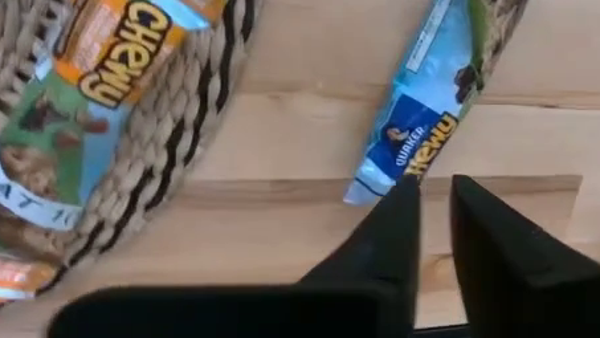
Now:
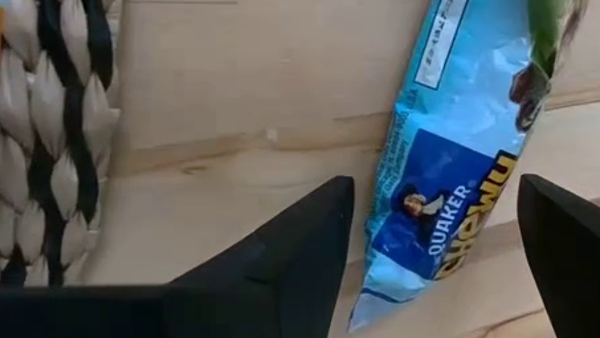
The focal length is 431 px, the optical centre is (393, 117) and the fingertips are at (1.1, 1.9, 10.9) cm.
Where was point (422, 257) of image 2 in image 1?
[392, 166]
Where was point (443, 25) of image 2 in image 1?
[425, 37]
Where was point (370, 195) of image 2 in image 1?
[369, 131]
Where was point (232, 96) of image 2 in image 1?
[303, 59]
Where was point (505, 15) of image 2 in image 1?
[458, 36]
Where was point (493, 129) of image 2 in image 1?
[443, 99]
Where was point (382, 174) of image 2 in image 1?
[378, 119]
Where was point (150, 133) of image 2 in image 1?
[258, 70]
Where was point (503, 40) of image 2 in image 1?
[457, 50]
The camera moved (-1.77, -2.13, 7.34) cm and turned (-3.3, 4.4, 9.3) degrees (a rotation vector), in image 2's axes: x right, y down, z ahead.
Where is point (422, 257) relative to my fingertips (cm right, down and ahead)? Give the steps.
Same point in image 1: (392, 166)
Lens distortion: small
Without the rotation = (392, 166) rotated by (3.3, -4.4, -9.3) degrees = (365, 143)
Shift in y = 143 - 257 = -114 px
Pixels from centre = 143 - 117 = 26 px
Depth = (focal length * move down - pixels from centre * move ahead) / shift = (431 * (-2.13) - 26 * 7.34) / (-114) = (-918.03 - 190.84) / (-114) = -1108.87 / (-114) = 9.7 cm
Right of the camera = (x - centre x) * depth / focal length = (422 - 393) * 9.7 / 431 = 0.7 cm
Down from the camera = (y - centre y) * depth / focal length = (257 - 117) * 9.7 / 431 = 3.2 cm
From the fingertips = (right, down, depth) - fingertips = (0.7, 3.2, 9.7) - (1.1, 1.9, 10.9) = (-0.4, 1.3, -1.2) cm
Would closing now pinch that exact spot? yes
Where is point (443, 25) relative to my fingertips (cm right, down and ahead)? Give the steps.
Same point in image 1: (425, 37)
Lens distortion: small
Without the rotation = (425, 37) rotated by (3.3, -4.4, -9.3) degrees = (377, 10)
Shift in x = 377 - 443 = -66 px
Pixels from centre = 377 - 393 = -16 px
Depth = (focal length * move right - pixels from centre * move ahead) / shift = (431 * (-1.77) - (-16) * 7.34) / (-66) = (-762.87 - (-117.44)) / (-66) = -645.43 / (-66) = 9.8 cm
Right of the camera = (x - centre x) * depth / focal length = (443 - 393) * 9.8 / 431 = 1.1 cm
Down from the camera = (y - centre y) * depth / focal length = (25 - 117) * 9.8 / 431 = -2.1 cm
From the fingertips = (right, down, depth) - fingertips = (1.1, -2.1, 9.8) - (1.1, 1.9, 10.9) = (0.0, -4.0, -1.1) cm
Would closing now pinch that exact spot? no
